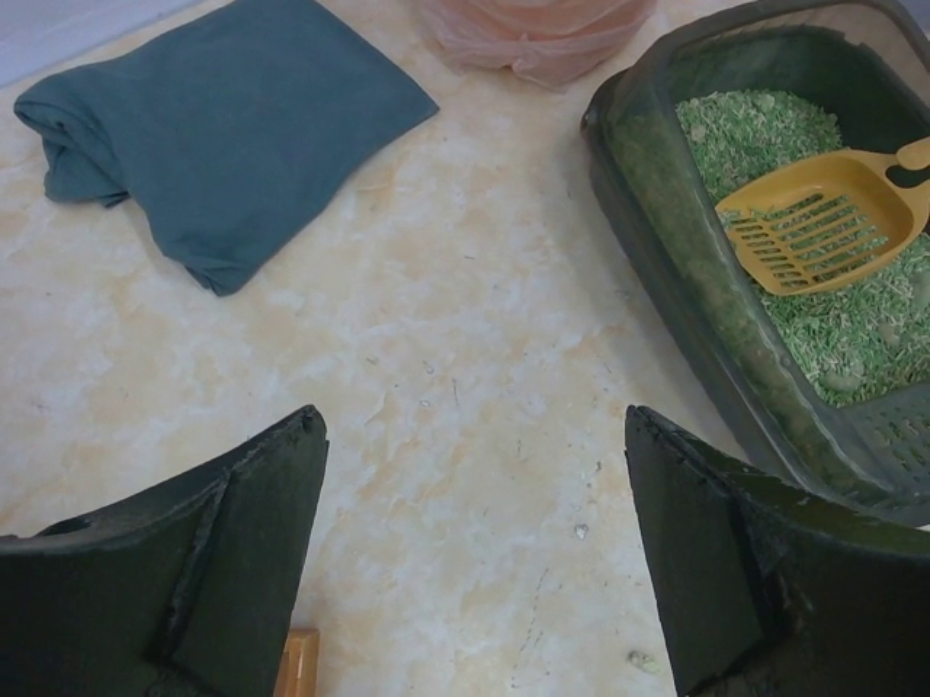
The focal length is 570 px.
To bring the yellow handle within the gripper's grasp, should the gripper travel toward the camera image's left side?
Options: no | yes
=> no
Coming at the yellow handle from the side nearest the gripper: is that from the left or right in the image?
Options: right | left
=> left
